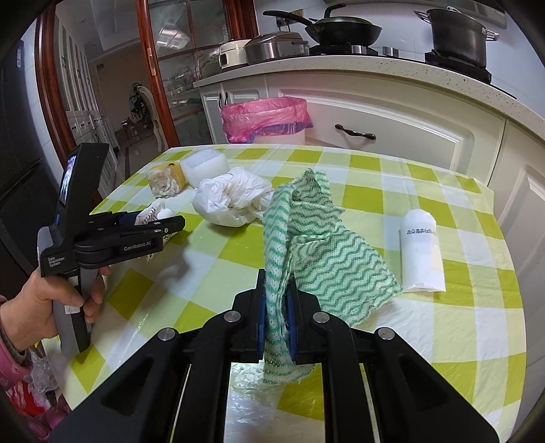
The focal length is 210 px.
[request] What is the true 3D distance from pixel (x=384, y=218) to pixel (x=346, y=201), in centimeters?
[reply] 5.6 centimeters
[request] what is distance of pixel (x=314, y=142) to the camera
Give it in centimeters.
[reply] 64.4 centimeters
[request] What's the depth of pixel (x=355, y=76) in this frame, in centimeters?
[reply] 38.8 centimeters
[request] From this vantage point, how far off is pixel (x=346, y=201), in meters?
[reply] 0.266 meters
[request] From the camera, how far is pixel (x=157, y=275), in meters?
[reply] 0.212 meters
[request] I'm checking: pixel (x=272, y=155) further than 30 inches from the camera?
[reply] nope
